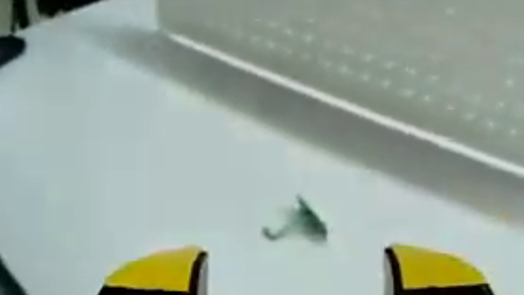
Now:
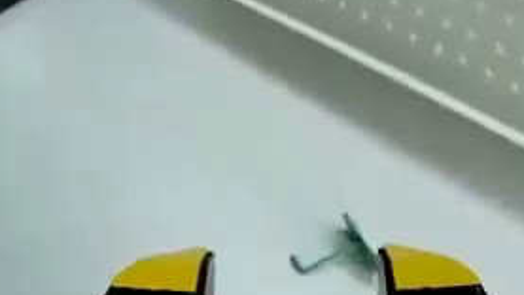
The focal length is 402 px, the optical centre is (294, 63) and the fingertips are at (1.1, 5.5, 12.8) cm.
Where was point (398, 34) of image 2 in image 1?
[335, 69]
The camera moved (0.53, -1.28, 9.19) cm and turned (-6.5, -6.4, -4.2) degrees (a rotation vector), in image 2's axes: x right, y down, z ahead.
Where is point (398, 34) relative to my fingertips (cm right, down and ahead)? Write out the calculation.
Same point in image 1: (335, 69)
Lens distortion: too large to triangulate
Estimated depth ≈ 35.8 cm
Right of the camera = (x - centre x) * depth / focal length = (398 - 294) * 35.8 / 402 = 9.3 cm
Down from the camera = (y - centre y) * depth / focal length = (34 - 63) * 35.8 / 402 = -2.6 cm
Offset = (right, down, depth) - fingertips = (9.3, -2.6, 35.8) - (1.1, 5.5, 12.8) = (8.2, -8.1, 23.0) cm
Is that point where the fingertips would close? no
